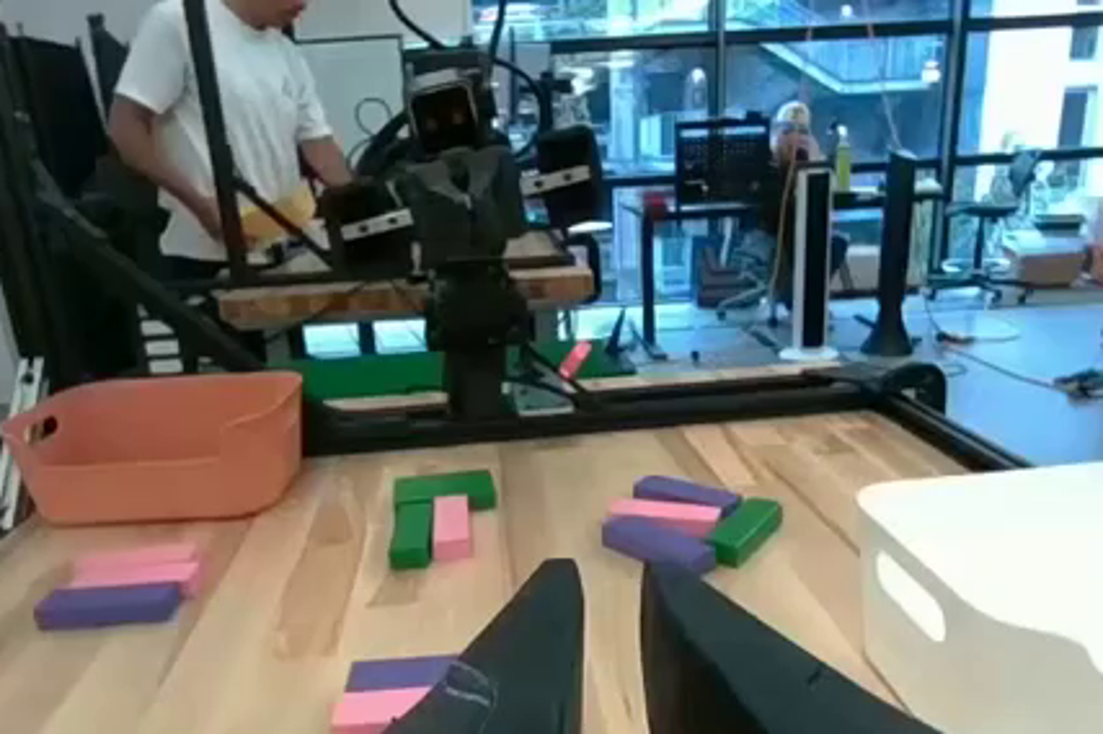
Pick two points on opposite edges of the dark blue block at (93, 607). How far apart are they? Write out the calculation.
Physical span ≈ 8.1 cm
Edges: (36, 612), (181, 601)
Span in pixels = √((181 − 36)² + (612 − 601)²) = 145 px
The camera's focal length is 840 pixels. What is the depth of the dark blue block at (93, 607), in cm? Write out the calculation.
Depth = focal length × physical span / span in pixels = 840 × 8.1 / 145 = 46.9 cm
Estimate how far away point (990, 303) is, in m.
4.814
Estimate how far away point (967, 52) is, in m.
4.239
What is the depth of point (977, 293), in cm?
475.7
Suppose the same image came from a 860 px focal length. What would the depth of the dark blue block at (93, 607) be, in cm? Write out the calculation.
Depth = focal length × physical span / span in pixels = 860 × 8.1 / 145 = 48.0 cm
